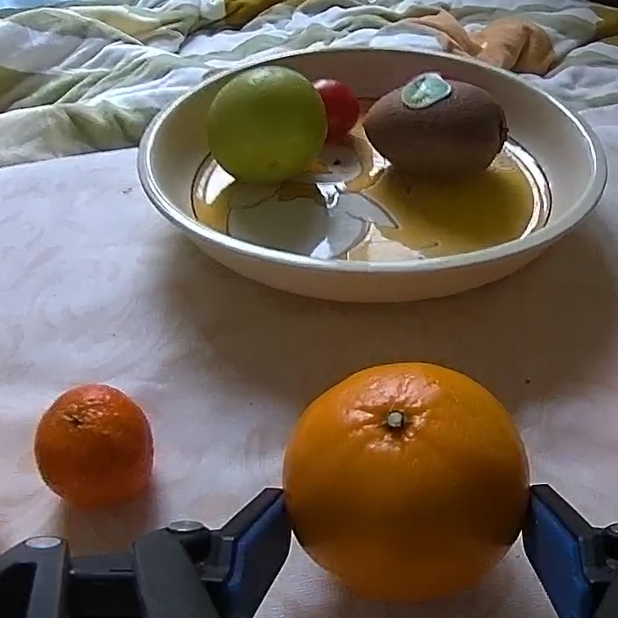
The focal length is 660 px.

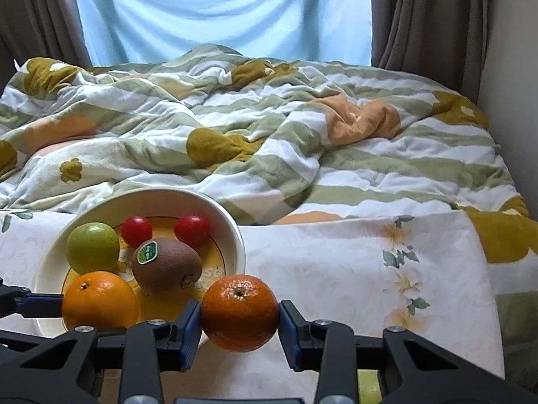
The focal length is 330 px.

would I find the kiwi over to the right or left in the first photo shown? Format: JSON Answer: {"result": "right"}
